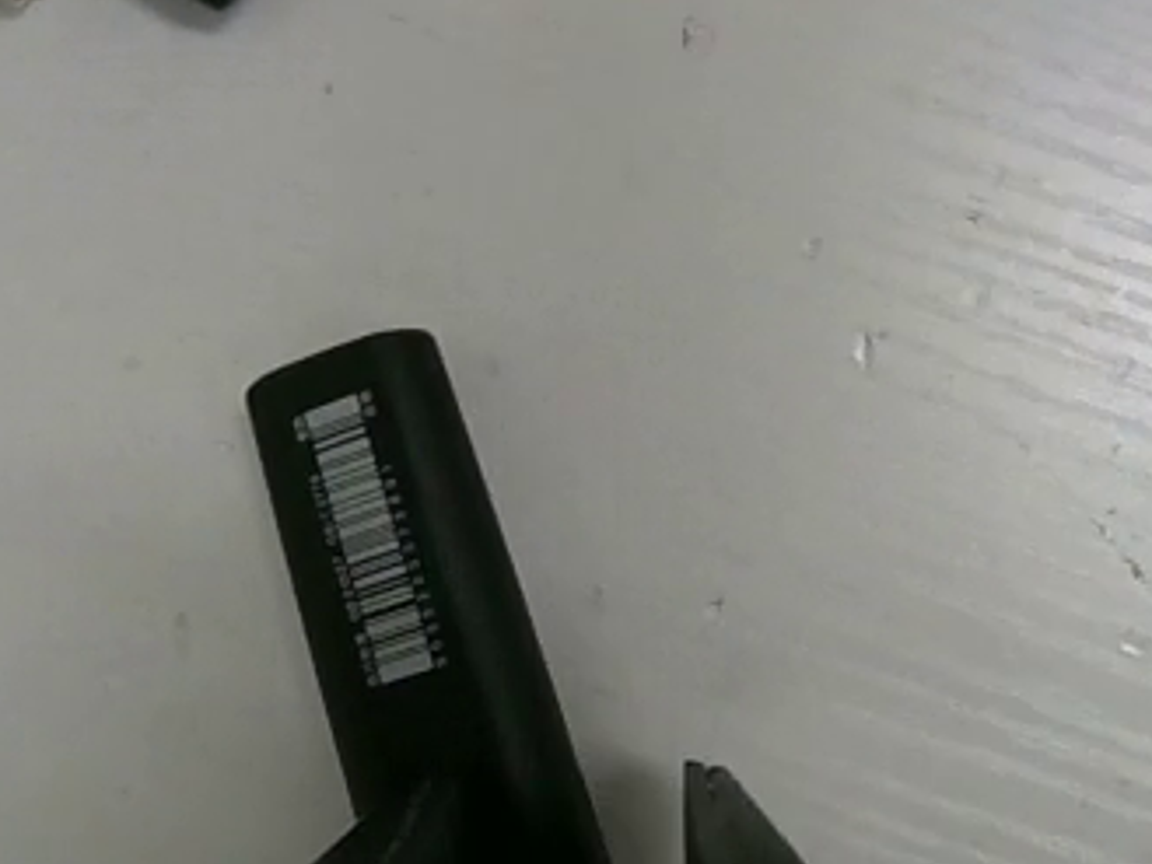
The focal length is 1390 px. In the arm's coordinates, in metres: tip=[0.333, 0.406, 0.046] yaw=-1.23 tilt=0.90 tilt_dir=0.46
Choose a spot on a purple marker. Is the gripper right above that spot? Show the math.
Purple marker: pixel (407, 585)
Spot straight below the gripper: (574, 798)
Offset right in the image: about -0.018 m
Offset up in the image: about 0.023 m
Image right, in the arm's axes = (cos(yaw), sin(yaw)) = (cos(-1.23), sin(-1.23)) = (0.334, -0.942)
Image up, in the arm's axes = (-sin(yaw), cos(yaw)) = (0.942, 0.334)
Move = offset right * image right + offset up * image up = -0.018 * (0.334, -0.942) + 0.023 * (0.942, 0.334) = (0.016, 0.025) m
New position = tip + move = (0.333, 0.406) + (0.016, 0.025) = (0.349, 0.431) m
Length of the move = sqrt(0.016^2 + 0.025^2) = 0.030 m
Lined up (within 0.02 m)? 0.030 >= 0.02, so no
